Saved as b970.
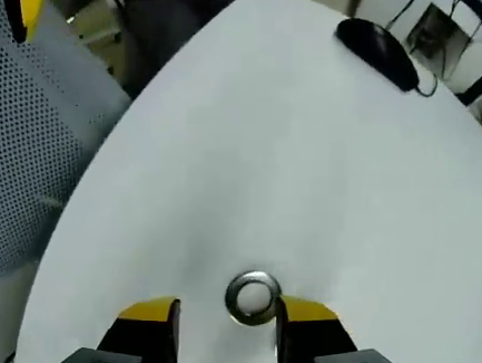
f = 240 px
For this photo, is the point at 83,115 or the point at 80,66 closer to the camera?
point at 80,66
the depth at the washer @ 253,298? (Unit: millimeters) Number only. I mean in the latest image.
136
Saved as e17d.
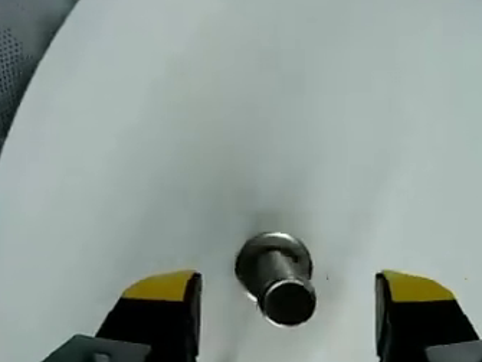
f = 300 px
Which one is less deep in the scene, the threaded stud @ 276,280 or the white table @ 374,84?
threaded stud
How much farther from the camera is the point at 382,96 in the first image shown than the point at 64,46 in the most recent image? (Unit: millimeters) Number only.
34
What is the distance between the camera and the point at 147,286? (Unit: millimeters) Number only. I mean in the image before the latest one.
131
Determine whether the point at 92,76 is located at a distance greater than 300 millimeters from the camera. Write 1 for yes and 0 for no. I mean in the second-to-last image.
0
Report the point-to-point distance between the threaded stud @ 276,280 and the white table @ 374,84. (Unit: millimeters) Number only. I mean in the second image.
134
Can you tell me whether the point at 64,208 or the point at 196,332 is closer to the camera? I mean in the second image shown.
point at 196,332
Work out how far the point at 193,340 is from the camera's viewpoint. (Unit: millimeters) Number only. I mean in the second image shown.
92
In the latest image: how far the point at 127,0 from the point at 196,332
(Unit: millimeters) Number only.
194
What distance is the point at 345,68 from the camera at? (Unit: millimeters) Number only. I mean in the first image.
206
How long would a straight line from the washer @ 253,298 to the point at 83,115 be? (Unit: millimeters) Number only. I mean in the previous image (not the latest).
181
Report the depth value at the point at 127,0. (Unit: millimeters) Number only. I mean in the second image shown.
168
